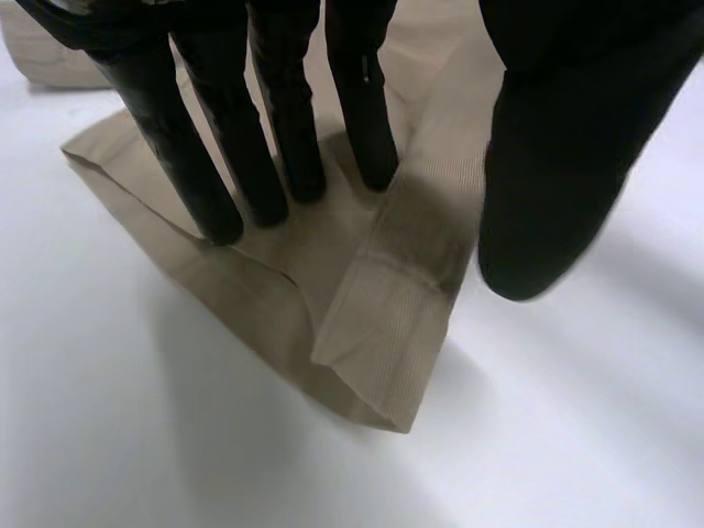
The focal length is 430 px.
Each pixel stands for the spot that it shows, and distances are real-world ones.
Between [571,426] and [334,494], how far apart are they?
0.317 ft

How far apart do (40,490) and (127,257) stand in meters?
0.113

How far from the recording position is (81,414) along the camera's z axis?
18.0cm

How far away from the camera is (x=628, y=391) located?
17.8cm

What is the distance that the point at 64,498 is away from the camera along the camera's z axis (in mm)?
162

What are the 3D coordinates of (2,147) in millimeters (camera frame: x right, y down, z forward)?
(-260, -89, 317)

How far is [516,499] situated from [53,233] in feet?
0.907

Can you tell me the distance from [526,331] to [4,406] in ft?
0.748

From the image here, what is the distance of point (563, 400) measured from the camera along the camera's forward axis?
17.5cm

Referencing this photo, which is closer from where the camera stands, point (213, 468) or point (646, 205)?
point (213, 468)

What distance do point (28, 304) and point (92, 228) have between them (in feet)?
0.176

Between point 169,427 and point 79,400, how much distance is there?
1.68 inches

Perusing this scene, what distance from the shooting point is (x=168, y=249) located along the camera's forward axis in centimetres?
22.9

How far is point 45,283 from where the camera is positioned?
22.9 centimetres

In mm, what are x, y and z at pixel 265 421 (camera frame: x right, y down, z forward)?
(-36, 63, 176)

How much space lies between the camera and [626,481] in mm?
160

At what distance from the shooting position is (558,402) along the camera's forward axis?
0.174 m

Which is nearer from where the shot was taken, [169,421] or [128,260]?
[169,421]

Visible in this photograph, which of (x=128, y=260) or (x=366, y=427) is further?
(x=128, y=260)

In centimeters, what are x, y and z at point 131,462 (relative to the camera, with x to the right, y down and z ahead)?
(-8.8, 7.7, 16.9)

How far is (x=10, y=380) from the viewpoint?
19.2cm
